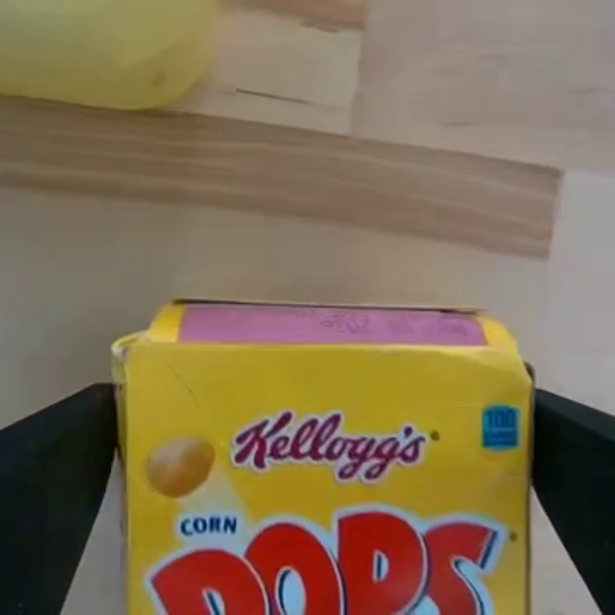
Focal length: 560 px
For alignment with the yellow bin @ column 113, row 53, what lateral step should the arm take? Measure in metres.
0.047 metres left
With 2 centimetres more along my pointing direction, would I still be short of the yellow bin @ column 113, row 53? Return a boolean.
True
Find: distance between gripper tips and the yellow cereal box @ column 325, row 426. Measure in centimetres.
Approx. 1.6 centimetres
